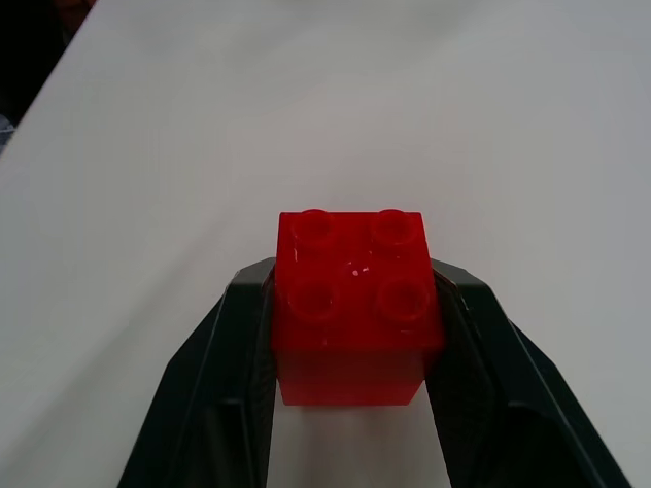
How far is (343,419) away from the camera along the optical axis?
0.094 m

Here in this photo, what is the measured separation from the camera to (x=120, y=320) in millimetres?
120

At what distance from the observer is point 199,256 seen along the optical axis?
13.3cm

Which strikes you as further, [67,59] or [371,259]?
[67,59]

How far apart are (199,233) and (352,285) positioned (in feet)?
0.258

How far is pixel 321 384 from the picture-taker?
3.30 inches

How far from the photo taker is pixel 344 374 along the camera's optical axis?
3.10 inches

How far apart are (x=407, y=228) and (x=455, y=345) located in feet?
0.085

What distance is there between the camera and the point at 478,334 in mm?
63

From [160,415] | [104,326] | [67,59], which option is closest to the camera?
[160,415]

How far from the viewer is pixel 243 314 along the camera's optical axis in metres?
0.066

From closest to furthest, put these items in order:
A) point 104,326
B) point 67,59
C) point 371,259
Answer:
point 371,259 → point 104,326 → point 67,59

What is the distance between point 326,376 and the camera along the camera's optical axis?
8.0cm

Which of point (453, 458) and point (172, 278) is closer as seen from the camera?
point (453, 458)

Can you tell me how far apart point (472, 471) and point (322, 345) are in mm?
31

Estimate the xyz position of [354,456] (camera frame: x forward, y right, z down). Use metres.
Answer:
(0.089, 0.006, 0.047)

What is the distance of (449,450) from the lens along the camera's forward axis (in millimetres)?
72

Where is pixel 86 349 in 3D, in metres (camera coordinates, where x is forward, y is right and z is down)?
(0.115, -0.069, 0.030)

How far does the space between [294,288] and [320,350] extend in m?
0.012

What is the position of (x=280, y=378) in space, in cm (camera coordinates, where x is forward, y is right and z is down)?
(8.2, -0.9, 2.7)

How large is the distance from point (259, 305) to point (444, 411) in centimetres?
3.9

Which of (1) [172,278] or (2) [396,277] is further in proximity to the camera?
(1) [172,278]
